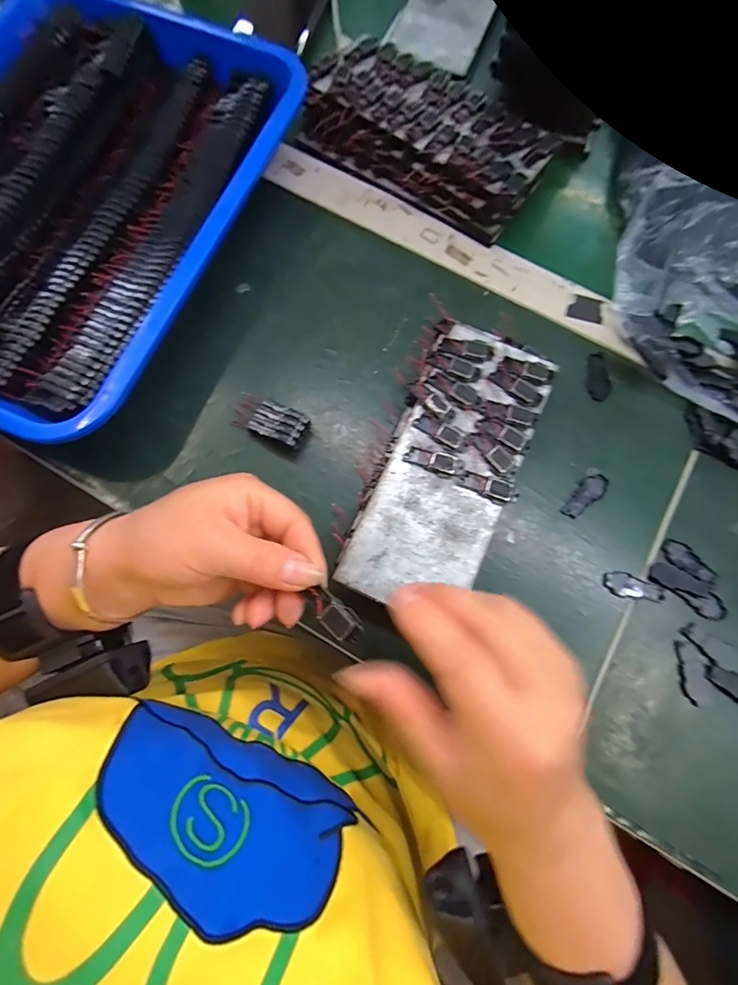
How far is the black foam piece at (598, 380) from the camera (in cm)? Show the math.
Endpoints: (589, 354), (603, 402)
Physical size ≈ 3.8 cm
Size in pixels = √((603 − 589)² + (402 − 354)²) = 50 px
Focal length ≈ 420 px
Distance from the camera = focal length × physical size ÷ size in pixels = 420 × 3.8 ÷ 50 = 31.9 cm
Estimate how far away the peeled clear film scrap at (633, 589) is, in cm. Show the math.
Endpoints: (602, 580), (664, 595)
Physical size ≈ 4.4 cm
Size in pixels = √((664 − 602)² + (595 − 580)²) = 64 px
Distance from the camera = focal length × physical size ÷ size in pixels = 420 × 4.4 ÷ 64 = 28.9 cm
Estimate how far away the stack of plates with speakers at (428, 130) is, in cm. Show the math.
Endpoints: (310, 74), (532, 190)
Physical size ≈ 20.7 cm
Size in pixels = √((532 − 310)² + (190 − 74)²) = 250 px
Distance from the camera = focal length × physical size ÷ size in pixels = 420 × 20.7 ÷ 250 = 34.8 cm
